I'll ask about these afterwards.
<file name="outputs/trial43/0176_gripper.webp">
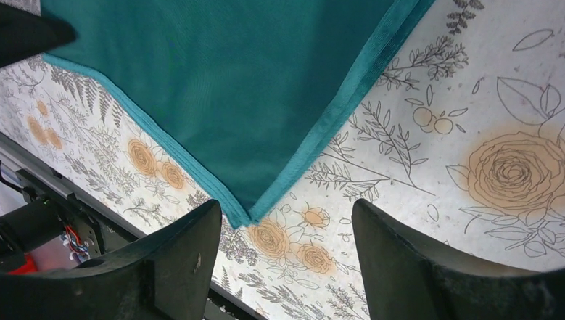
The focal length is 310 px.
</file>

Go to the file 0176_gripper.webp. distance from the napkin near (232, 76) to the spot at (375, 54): 0.09 m
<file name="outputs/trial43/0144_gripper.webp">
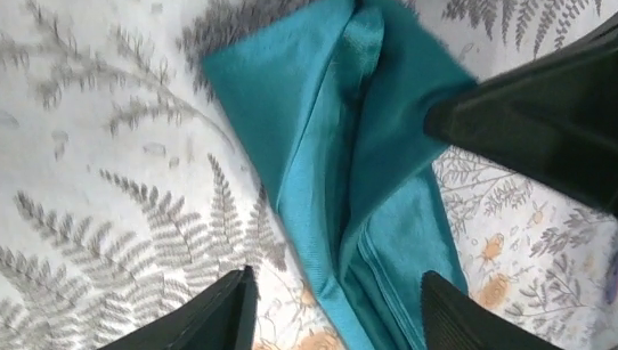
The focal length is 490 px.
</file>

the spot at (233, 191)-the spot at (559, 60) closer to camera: the spot at (559, 60)
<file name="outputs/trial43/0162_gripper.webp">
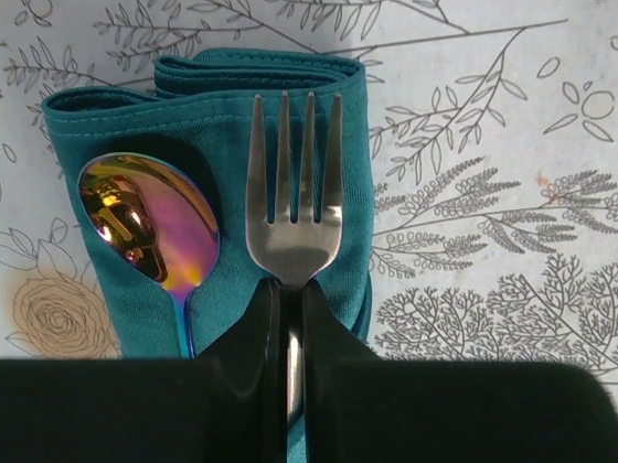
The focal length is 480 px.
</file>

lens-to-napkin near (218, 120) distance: 0.13 m
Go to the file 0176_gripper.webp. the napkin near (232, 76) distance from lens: 0.20 m
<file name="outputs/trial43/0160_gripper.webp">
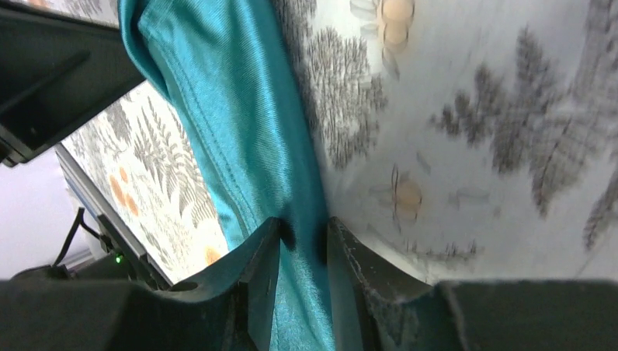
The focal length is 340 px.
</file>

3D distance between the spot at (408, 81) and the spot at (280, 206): 0.08 m
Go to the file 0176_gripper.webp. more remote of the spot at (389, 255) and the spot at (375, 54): the spot at (375, 54)
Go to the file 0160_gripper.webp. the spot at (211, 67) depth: 0.15 m
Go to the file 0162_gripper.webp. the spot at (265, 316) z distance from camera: 0.11 m
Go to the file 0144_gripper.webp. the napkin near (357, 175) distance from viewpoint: 0.23 m
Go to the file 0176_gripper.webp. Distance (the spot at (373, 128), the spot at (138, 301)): 0.13 m
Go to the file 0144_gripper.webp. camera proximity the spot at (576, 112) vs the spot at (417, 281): the spot at (576, 112)
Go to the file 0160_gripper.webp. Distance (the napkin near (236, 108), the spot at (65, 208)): 0.71 m
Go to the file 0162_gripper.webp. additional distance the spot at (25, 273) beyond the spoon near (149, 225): 0.04 m
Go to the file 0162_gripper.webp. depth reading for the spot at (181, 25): 0.13 m
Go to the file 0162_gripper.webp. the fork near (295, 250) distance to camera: 0.13 m
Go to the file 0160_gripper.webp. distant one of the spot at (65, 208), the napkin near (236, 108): the spot at (65, 208)
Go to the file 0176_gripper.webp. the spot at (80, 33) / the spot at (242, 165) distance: 0.17 m
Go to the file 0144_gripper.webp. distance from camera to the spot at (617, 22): 0.19 m
